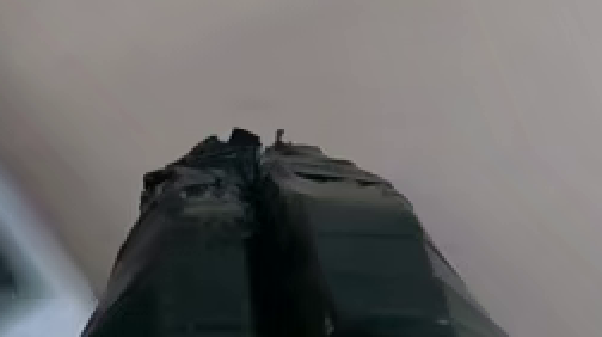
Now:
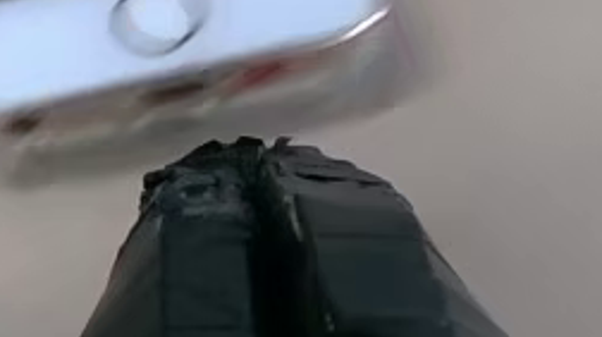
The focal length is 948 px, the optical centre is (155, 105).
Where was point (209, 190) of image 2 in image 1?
on the gripper
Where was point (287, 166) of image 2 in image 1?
on the gripper
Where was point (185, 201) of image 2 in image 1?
on the gripper
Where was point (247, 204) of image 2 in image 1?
on the gripper
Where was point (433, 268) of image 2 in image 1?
on the gripper
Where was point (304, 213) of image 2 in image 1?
on the gripper
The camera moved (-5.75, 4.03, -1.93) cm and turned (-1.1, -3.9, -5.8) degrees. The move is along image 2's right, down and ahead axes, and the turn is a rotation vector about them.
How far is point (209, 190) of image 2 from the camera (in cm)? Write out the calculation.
Match in image 1: it moves with the camera, so can't triangulate
Depth ≈ 8.0 cm
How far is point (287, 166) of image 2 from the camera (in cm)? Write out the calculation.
Match in image 1: it moves with the camera, so can't triangulate
Depth ≈ 8.5 cm
